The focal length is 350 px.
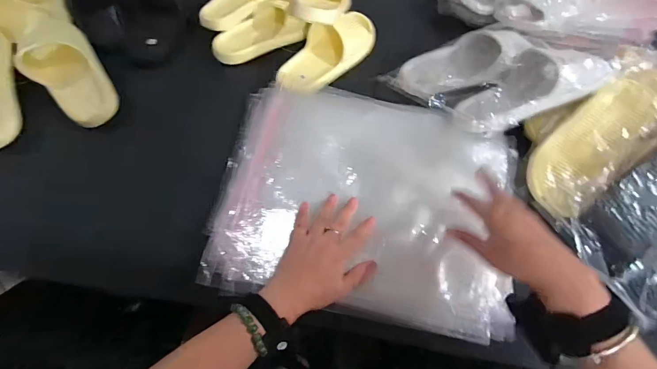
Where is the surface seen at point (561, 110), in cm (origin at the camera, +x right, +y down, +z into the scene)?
(37.3, -11.9, 56.7)

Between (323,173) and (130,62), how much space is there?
0.43 m

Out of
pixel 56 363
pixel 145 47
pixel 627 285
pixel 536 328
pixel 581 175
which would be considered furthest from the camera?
pixel 145 47

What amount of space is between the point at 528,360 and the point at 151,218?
66.8 cm

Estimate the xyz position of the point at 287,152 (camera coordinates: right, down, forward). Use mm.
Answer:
(-64, -51, 554)

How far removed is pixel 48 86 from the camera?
596 millimetres

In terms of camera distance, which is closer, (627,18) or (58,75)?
(58,75)

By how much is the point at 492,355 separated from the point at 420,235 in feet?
0.60

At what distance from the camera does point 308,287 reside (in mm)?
458

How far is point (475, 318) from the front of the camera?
459 mm

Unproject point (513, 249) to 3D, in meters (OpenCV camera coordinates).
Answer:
(0.185, 0.066, 0.356)

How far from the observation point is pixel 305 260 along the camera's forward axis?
479 mm

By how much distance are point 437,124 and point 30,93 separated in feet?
2.27

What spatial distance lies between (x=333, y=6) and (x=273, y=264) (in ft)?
1.51

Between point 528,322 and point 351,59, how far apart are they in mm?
516

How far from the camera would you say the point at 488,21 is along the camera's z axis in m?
0.69

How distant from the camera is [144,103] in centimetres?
66.5

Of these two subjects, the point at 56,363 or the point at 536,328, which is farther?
the point at 56,363

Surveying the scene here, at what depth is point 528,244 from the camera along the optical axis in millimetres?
351

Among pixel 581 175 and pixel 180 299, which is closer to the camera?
pixel 581 175

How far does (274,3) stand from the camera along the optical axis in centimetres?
68.1

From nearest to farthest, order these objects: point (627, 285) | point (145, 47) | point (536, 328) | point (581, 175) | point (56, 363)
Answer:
point (536, 328)
point (627, 285)
point (581, 175)
point (56, 363)
point (145, 47)

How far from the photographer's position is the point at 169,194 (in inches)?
28.58
